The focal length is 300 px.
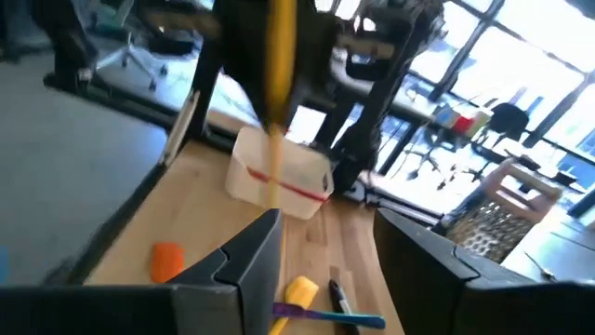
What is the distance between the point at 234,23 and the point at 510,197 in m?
0.593

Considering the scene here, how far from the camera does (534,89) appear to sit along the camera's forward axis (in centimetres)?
348.1

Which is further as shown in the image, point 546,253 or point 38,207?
point 546,253

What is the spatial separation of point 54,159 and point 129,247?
1.472 m

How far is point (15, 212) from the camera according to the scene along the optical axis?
1172mm

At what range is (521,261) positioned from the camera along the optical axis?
2720 millimetres

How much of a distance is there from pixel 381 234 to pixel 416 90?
159.45 inches

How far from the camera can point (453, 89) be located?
3674mm

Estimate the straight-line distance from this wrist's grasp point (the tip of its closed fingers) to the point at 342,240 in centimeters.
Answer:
49.7

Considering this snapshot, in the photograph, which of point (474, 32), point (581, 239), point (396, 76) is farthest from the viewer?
point (581, 239)

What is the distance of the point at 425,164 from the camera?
11.968 ft

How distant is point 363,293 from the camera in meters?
0.497

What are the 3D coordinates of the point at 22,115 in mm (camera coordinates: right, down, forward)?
(-1523, -279, 1606)

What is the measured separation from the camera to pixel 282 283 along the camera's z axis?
0.445 metres

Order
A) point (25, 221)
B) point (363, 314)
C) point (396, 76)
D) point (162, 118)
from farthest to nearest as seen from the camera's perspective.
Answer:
point (25, 221), point (162, 118), point (396, 76), point (363, 314)

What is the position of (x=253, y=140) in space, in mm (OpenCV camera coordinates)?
(-102, -54, 617)

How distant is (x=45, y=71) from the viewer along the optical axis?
6.702 feet

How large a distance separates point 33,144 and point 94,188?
413mm

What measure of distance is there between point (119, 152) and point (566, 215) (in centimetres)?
538.6

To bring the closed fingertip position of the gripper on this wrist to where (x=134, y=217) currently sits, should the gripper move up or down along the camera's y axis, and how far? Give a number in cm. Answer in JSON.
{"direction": "down", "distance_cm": 5.3}

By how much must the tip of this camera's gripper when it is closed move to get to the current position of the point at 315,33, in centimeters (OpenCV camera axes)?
(-0.3, -10.1, 7.5)

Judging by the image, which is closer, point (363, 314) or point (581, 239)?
point (363, 314)

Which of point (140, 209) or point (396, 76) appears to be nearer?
point (140, 209)

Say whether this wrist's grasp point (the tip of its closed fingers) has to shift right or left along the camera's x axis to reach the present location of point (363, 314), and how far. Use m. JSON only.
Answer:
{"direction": "right", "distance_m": 0.078}

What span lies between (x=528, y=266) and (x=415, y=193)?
2656mm

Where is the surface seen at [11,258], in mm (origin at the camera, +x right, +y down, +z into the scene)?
(-1026, 320, 1043)

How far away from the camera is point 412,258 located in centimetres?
7.6
